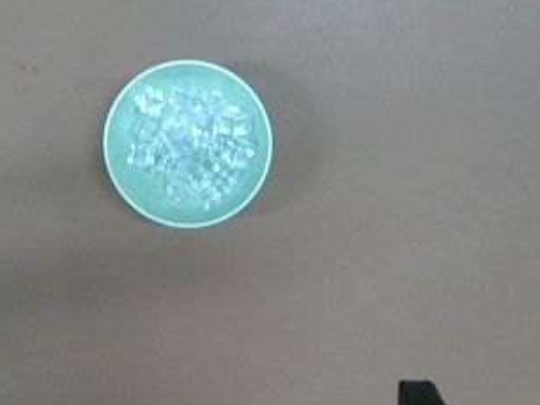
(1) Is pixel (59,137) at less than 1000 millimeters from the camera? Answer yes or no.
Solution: yes
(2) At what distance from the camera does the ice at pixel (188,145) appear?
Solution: ~566 millimeters
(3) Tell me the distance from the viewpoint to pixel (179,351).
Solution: ~632 millimeters
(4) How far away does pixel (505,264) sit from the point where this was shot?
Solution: ~625 millimeters
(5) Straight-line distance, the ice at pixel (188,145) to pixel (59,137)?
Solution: ~118 millimeters
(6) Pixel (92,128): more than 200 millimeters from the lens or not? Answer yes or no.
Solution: yes
